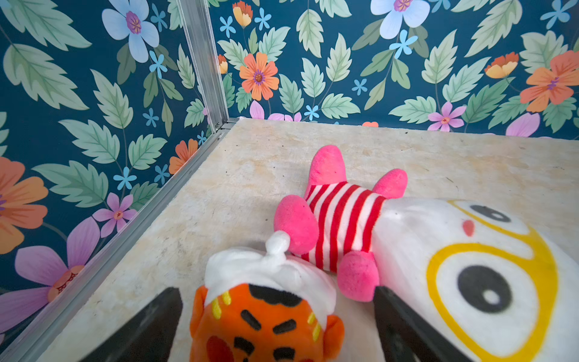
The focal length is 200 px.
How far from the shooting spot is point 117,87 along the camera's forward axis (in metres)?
0.275

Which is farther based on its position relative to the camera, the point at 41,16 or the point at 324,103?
the point at 324,103

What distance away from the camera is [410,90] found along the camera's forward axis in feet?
1.182

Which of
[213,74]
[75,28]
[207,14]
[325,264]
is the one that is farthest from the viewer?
[213,74]

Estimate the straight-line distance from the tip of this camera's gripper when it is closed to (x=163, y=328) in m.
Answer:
0.049

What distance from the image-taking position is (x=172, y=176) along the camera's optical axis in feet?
1.245

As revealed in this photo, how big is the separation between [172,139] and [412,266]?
1.297ft

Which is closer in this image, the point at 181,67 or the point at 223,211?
the point at 223,211

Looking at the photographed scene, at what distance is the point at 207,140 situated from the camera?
0.449 m

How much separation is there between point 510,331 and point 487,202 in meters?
0.216

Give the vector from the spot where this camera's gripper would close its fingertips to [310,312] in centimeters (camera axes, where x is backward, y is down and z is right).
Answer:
(-2.6, 2.3, 1.8)

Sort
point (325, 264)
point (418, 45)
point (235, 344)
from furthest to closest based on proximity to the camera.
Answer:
point (418, 45) → point (325, 264) → point (235, 344)

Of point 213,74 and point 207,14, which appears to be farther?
point 213,74

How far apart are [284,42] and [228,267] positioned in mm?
371

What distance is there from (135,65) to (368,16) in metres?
0.361

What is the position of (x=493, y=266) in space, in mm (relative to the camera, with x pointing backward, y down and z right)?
(-105, 41, 111)

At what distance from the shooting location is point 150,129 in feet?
1.077

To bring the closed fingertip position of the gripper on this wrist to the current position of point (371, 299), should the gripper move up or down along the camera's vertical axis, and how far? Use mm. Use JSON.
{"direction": "down", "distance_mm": 18}

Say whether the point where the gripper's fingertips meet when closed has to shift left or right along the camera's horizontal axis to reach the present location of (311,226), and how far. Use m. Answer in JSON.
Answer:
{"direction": "right", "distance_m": 0.023}

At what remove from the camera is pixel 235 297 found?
0.404 ft

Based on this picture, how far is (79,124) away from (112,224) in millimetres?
129

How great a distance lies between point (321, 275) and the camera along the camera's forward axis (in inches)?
5.34

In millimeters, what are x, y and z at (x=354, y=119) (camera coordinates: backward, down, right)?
(-413, -121, 151)

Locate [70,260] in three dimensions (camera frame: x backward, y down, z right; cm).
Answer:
(-24.4, 8.8, -25.4)

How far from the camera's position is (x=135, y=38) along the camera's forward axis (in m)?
0.290

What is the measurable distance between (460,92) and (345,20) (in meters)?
0.228

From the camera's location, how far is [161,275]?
0.203 metres
